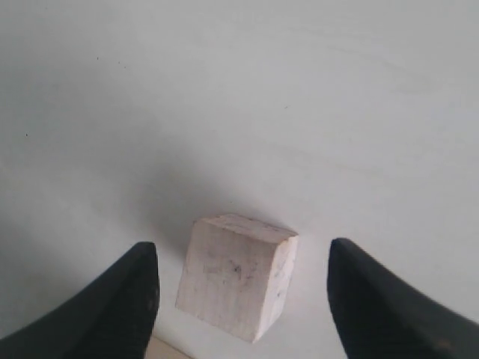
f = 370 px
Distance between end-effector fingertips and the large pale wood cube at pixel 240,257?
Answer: About 3.3cm.
